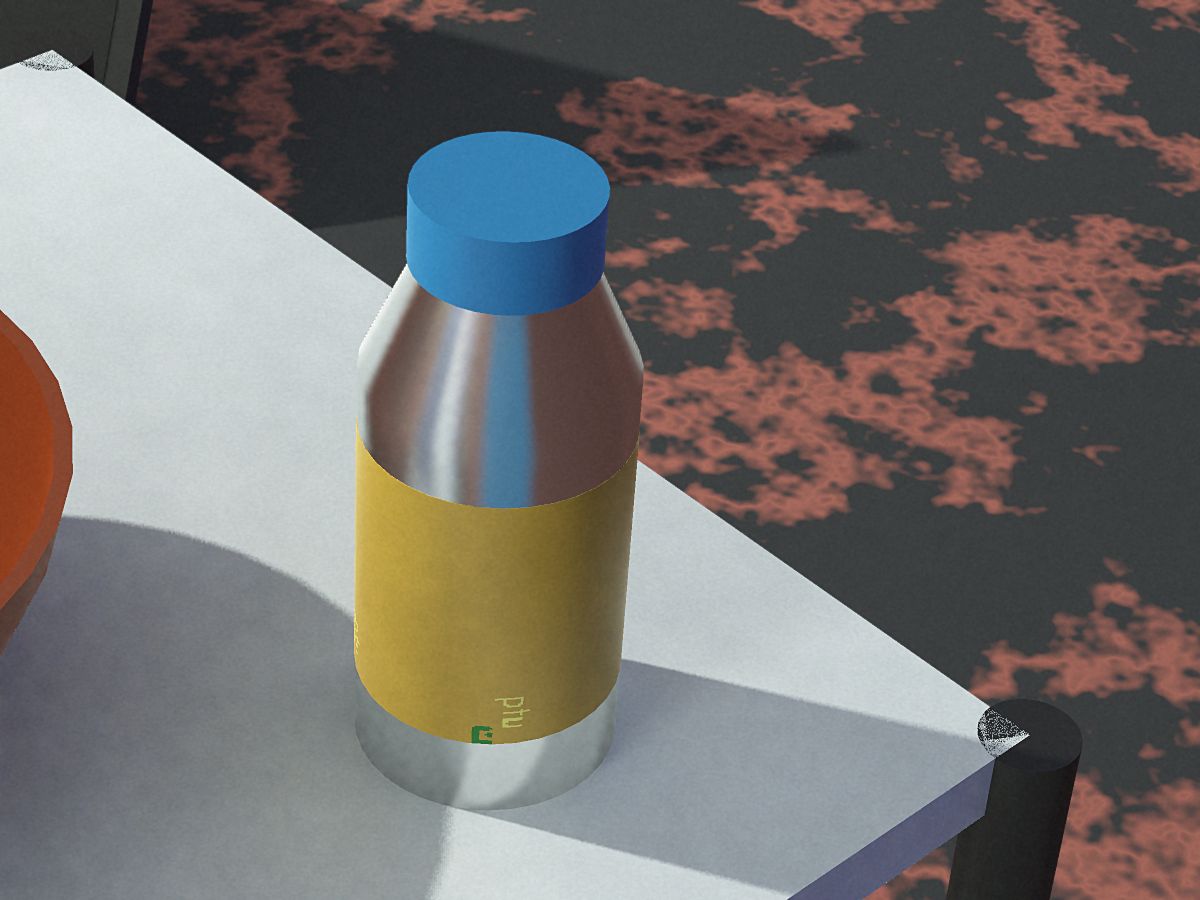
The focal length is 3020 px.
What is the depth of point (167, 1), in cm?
117.5
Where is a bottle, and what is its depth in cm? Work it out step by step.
Pixel: (495, 481)
Endpoints: (356, 468), (635, 473)
Span in pixels = sqrt((635 - 356)**2 + (473 - 468)**2) = 279 px
Real span ~ 4.3 cm
Distance from the camera = focal length * real span / span in pixels = 3020 * 4.3 / 279 = 46.5 cm
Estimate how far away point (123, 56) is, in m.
1.018
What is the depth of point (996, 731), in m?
0.519
